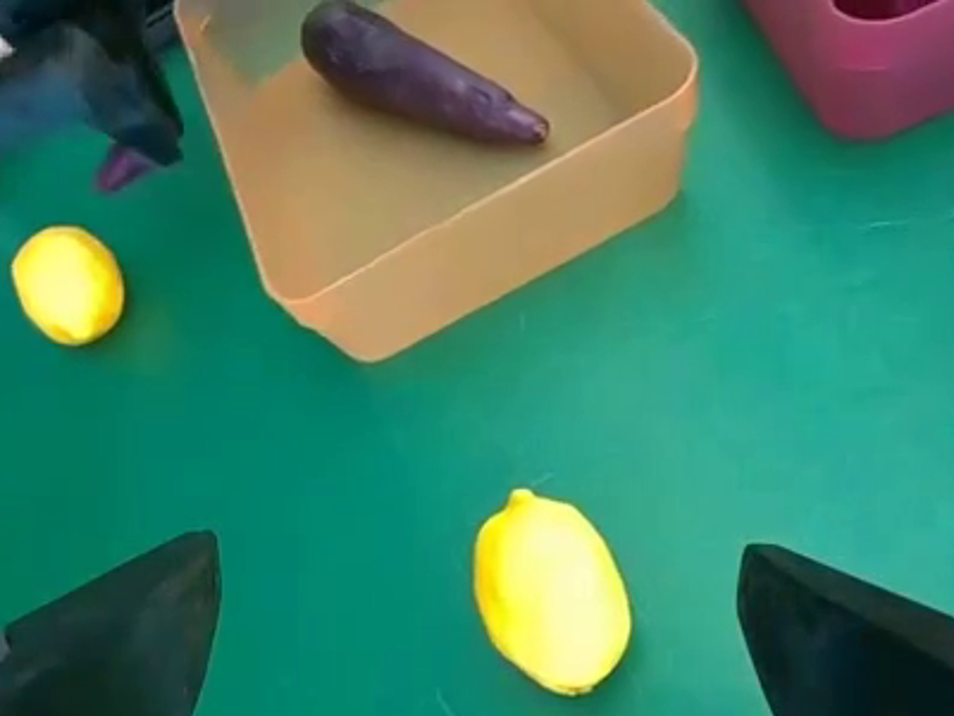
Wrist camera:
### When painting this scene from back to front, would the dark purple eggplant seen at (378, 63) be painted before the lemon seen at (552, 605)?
Yes.

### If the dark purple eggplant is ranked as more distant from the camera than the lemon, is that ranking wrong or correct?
Correct.

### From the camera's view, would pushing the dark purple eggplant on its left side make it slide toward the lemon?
Yes.

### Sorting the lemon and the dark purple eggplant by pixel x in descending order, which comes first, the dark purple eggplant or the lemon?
The lemon.

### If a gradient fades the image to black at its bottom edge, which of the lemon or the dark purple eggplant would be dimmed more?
The lemon.

